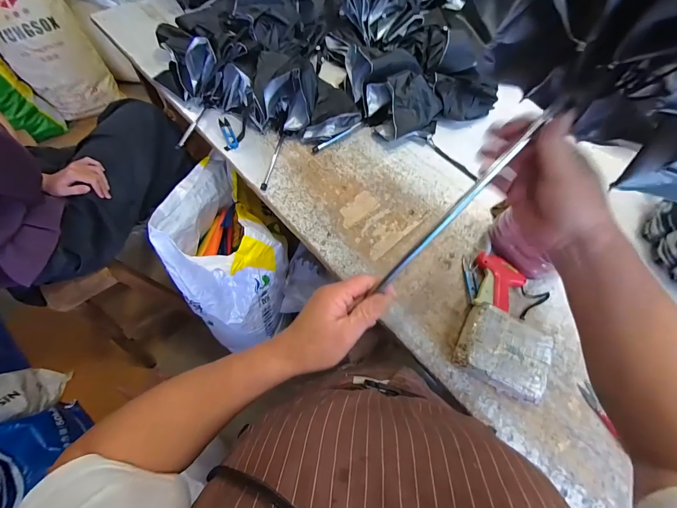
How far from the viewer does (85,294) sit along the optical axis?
720mm

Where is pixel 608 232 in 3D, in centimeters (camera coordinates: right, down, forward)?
(22.7, -1.8, 25.3)

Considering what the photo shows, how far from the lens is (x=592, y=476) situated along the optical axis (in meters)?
0.481

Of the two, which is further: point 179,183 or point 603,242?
point 179,183

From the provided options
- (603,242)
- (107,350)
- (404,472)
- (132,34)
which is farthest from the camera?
(107,350)

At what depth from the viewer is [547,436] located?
1.659ft

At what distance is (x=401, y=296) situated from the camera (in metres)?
0.598

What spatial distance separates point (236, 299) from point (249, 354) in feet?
1.942

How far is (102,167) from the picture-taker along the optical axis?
2.331 feet

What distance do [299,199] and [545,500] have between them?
611 millimetres

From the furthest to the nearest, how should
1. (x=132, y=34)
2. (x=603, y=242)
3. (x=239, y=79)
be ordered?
(x=132, y=34) > (x=239, y=79) > (x=603, y=242)

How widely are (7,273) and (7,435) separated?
0.637 meters

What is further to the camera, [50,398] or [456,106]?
[50,398]

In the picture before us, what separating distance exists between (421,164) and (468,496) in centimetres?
69.8

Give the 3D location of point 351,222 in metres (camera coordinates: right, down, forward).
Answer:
(0.030, -0.071, 0.669)

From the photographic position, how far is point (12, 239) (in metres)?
0.581

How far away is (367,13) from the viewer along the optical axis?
34.78 inches

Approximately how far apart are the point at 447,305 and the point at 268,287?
0.494m

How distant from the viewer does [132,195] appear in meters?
0.774

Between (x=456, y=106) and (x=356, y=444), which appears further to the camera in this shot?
(x=456, y=106)

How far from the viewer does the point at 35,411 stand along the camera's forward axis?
1.042 m

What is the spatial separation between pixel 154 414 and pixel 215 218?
73.2 centimetres

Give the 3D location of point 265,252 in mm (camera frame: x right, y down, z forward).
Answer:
(-181, -4, 747)
